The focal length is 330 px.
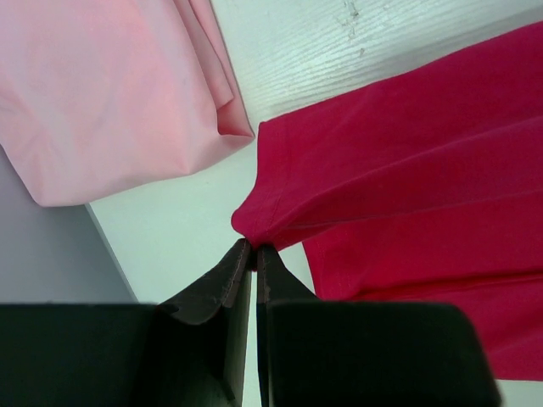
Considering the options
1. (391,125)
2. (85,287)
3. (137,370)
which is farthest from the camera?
(85,287)

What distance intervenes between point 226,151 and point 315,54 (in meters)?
0.088

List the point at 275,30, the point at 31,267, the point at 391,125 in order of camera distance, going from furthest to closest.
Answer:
the point at 31,267 → the point at 275,30 → the point at 391,125

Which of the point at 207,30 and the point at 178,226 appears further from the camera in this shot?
the point at 178,226

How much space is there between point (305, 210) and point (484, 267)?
0.478 ft

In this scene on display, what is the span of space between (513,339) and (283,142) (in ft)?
0.688

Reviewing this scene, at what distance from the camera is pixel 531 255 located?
210 mm

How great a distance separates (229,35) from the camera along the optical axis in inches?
9.06

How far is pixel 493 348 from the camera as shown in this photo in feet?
0.104

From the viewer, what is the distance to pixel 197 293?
8.7cm

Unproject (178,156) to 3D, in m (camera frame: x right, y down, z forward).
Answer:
(-0.068, -0.040, 0.252)

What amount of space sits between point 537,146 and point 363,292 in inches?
5.79

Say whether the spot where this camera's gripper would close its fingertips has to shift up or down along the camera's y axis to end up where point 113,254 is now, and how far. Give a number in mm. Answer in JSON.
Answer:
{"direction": "down", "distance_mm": 33}

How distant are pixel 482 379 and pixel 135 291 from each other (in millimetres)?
380

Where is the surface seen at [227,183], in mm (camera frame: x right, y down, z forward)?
(-33, -21, 274)

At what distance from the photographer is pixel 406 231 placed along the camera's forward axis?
228 millimetres

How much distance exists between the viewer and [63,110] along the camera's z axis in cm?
27.8

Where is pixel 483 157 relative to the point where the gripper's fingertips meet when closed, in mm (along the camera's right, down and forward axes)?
(117, -44, 21)

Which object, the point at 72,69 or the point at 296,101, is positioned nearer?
the point at 296,101

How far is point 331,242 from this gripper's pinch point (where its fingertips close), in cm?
11.5

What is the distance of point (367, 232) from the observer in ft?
0.776

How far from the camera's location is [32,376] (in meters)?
0.030

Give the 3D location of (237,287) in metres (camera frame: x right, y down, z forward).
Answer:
(-0.009, 0.023, 0.096)

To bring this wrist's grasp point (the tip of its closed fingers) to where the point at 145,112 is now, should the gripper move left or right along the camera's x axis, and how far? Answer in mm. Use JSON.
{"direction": "left", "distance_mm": 87}

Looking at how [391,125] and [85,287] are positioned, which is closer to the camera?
[391,125]

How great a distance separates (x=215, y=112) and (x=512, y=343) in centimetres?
26.0

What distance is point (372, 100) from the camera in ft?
0.657
